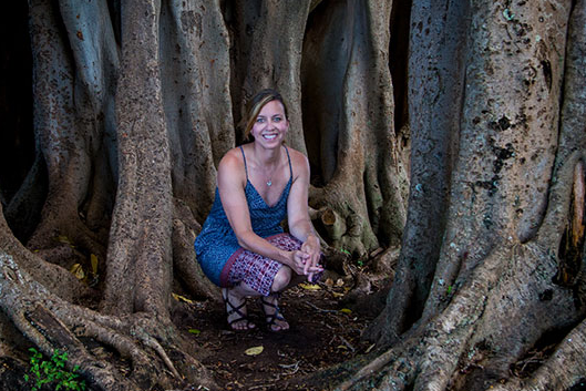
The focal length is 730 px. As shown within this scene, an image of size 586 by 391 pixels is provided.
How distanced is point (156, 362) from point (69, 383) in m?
0.41

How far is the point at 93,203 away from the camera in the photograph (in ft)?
17.2

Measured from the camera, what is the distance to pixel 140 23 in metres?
4.52

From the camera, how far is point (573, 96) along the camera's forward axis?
315 cm

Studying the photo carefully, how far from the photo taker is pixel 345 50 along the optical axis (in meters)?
6.66

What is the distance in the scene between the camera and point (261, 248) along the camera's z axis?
365cm

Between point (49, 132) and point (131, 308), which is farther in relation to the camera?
point (49, 132)

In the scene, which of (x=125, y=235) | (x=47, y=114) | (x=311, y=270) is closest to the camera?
(x=311, y=270)

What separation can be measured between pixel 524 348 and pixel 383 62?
4.00 meters

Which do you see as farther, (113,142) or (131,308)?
(113,142)

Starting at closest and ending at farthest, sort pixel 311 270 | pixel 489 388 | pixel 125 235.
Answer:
1. pixel 489 388
2. pixel 311 270
3. pixel 125 235

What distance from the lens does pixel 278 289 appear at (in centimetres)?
393

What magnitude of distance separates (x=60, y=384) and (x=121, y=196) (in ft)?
5.14

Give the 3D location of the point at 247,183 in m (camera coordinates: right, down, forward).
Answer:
(-0.25, -0.07, 3.90)

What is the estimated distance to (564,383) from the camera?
2.68 meters

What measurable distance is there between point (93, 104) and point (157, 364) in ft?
8.40

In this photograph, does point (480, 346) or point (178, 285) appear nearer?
point (480, 346)

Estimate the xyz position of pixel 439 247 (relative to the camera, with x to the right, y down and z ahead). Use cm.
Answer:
(71, 25, 357)

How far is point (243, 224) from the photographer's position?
3.75 m

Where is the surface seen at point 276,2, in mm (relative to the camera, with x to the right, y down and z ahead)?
(-141, -1627, 6037)

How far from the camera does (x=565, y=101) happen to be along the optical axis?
3.17m

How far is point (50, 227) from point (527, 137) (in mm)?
3226

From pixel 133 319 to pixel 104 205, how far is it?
1909mm
